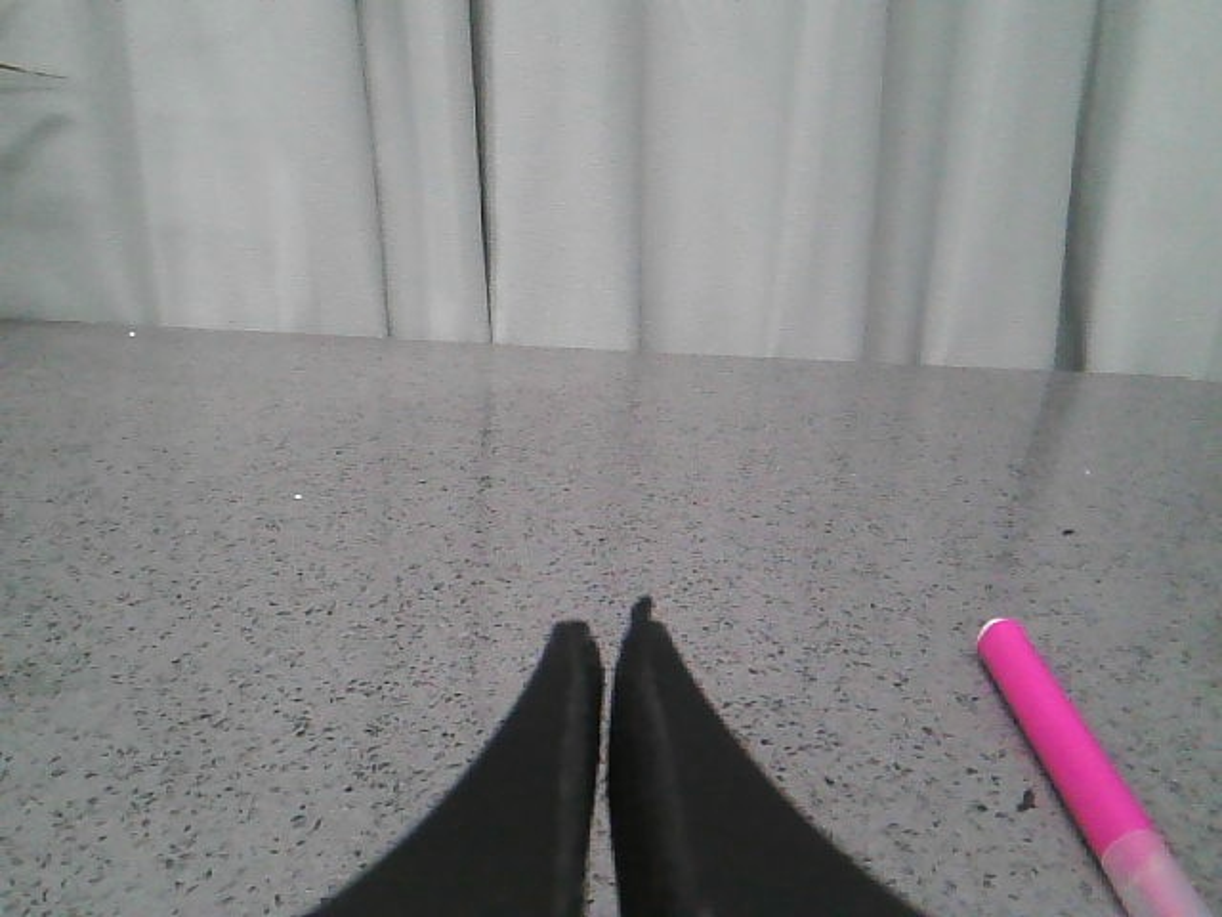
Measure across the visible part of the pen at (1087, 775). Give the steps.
True span ≈ 1.5 cm
Edges: (1060, 793), (1110, 761)
Span in pixels = √((1110 − 1060)² + (793 − 761)²) = 59 px
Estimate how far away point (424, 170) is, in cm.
63.0
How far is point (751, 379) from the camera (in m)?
0.612
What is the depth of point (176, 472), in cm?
43.0
